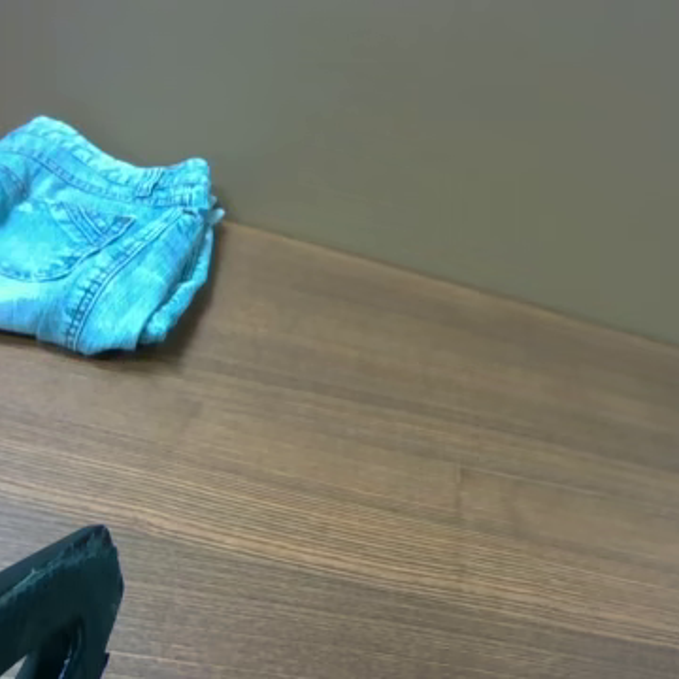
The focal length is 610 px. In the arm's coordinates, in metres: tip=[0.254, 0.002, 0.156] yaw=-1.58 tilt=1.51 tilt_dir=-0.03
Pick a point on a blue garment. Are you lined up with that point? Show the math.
Blue garment: pixel (34, 238)
Where the gripper would land if it went straight down: below the image
Gap right in the image ≈ -0.233 m
Gap up in the image ≈ 0.333 m
Image right, in the arm's axes = (cos(yaw), sin(yaw)) = (cos(-1.58), sin(-1.58)) = (-0.009, -1.000)
Image up, in the arm's axes = (-sin(yaw), cos(yaw)) = (1.000, -0.009)
Move = gap right × image right + gap up × image up = -0.233 × (-0.009, -1.000) + 0.333 × (1.000, -0.009) = (0.335, 0.230) m
Goal = tip + move = (0.254, 0.002) + (0.335, 0.230) = (0.589, 0.232) m
Length of the move = √(0.335² + 0.230²) = 0.406 m
Lined up (within 0.02 m)? 0.406 ≥ 0.02, so no
